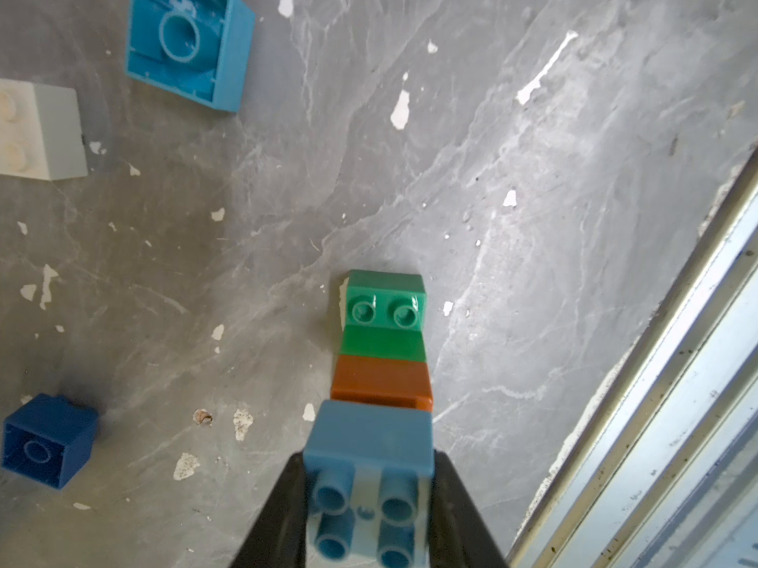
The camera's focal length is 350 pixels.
Query: Is the grey-blue square studded plastic brick at (371, 439) situated within 3 cm of the tips of the gripper's fingers, straight-line?
A: Yes
B: No
Result: A
Query: Hey, if I nudge the gripper 6 cm forward, are the fingertips going to end up short of the green square brick at (382, 347)?
A: Yes
B: No
Result: B
Query: How far should the long green base brick at (382, 303) move left/right, up/down and forward/back, in the camera's frame, to reach where the grey-blue square studded plastic brick at (371, 439) is?
A: left: 0.6 cm / up: 2.8 cm / back: 4.8 cm
B: left: 0.6 cm / down: 2.8 cm / back: 4.8 cm
Result: B
